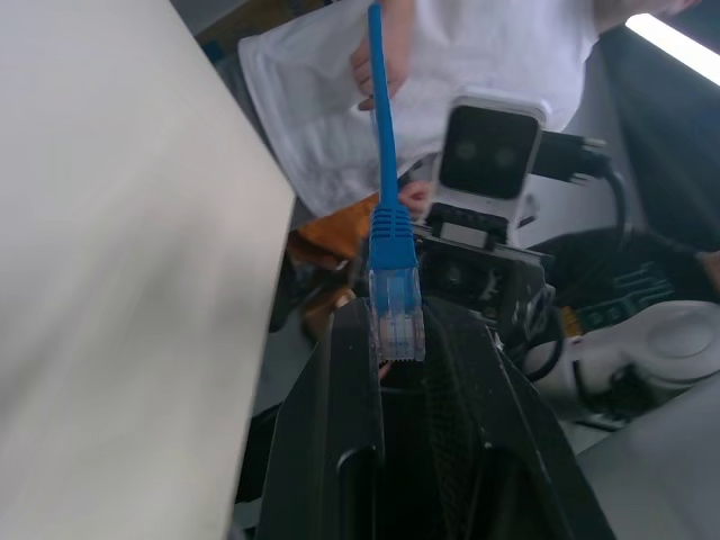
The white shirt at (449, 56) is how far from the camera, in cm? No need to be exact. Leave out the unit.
73
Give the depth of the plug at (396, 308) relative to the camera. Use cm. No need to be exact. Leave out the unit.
9
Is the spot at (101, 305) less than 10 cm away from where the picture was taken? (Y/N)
N.
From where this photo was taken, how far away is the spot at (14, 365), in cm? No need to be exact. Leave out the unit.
18
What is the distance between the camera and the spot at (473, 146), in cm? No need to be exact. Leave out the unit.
19
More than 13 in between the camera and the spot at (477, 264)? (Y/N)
N.
